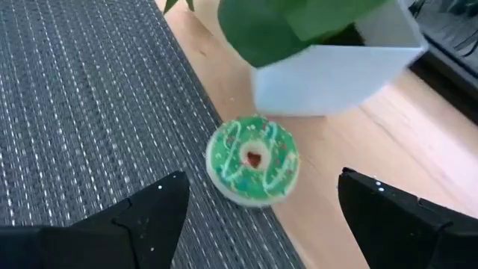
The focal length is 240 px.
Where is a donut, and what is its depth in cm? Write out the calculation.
Pixel: (251, 149)
Opposite edges: (207, 169), (297, 154)
Size in the image = √((297 - 207)² + (169 - 154)²) = 91 px
Actual size ≈ 4.8 cm
Distance = focal length × actual size / size in the image = 240 × 4.8 / 91 = 12.7 cm
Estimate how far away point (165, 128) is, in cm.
14.2
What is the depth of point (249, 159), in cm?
12.7
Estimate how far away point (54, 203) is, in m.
0.117
